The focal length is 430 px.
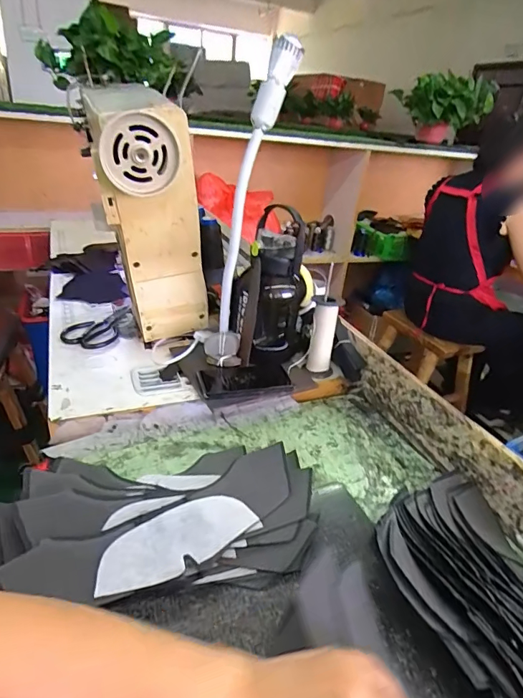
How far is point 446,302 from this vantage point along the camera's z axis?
64.54 inches

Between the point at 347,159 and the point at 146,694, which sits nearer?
the point at 146,694

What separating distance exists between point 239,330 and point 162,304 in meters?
0.158

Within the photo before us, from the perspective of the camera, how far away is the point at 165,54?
1.824 m

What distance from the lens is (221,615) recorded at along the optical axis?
410mm

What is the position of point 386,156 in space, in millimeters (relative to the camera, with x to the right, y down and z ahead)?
(636, -978, 2209)

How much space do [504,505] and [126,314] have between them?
2.533 ft

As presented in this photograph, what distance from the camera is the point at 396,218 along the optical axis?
100.81 inches

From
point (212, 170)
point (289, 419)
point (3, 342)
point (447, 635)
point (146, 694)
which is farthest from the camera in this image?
point (212, 170)

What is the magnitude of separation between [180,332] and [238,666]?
25.26 inches

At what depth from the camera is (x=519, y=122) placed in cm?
151.6

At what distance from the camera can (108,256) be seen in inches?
51.48

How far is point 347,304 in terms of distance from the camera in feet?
8.161

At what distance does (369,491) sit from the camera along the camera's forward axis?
608 millimetres

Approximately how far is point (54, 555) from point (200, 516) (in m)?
0.141

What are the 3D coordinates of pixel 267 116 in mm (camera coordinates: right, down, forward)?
(9, -345, 644)

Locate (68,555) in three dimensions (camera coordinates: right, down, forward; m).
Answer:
(-0.184, 0.197, 0.415)

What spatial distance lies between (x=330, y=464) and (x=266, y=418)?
13.6cm

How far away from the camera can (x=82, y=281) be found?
1.152 metres

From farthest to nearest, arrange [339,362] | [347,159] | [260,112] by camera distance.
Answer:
[347,159] → [339,362] → [260,112]

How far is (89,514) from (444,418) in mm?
495

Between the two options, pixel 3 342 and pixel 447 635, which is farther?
pixel 3 342
